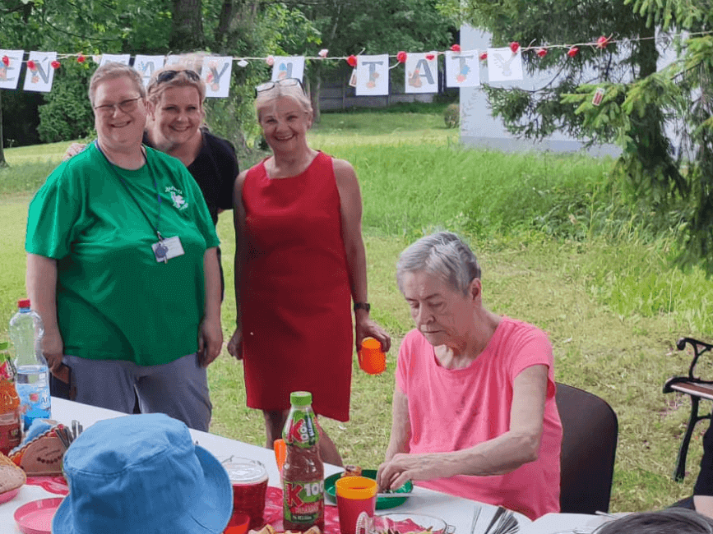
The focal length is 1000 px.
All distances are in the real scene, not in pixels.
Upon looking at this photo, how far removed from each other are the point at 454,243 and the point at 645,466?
2725mm

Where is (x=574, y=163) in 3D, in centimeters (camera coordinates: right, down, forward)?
(256, -121, 1179)

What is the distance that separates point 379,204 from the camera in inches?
454

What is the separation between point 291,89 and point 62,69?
17.1m

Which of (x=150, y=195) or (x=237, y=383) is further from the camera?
(x=237, y=383)

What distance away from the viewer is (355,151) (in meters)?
14.8

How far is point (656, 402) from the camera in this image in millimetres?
5663

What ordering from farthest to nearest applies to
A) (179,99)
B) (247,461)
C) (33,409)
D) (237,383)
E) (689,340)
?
(237,383)
(689,340)
(179,99)
(33,409)
(247,461)

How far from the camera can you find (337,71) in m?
30.0

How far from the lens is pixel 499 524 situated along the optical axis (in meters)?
2.03

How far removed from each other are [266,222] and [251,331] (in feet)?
1.47

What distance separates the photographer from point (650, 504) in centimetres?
436

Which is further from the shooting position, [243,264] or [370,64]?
[370,64]

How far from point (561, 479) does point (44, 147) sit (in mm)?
20839

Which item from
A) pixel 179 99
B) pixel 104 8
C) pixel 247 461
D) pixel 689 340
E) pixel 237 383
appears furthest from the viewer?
pixel 104 8

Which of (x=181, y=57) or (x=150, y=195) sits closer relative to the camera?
(x=150, y=195)

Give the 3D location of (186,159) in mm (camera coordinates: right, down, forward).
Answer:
(-621, -392, 3634)

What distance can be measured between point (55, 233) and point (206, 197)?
2.47ft

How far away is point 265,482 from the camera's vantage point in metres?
2.12

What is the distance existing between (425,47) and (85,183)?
91.8 feet

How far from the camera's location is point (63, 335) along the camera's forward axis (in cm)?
317

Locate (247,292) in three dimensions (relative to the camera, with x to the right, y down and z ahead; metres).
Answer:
(-0.40, 0.10, 3.67)

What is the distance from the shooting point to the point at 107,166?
3.15 m
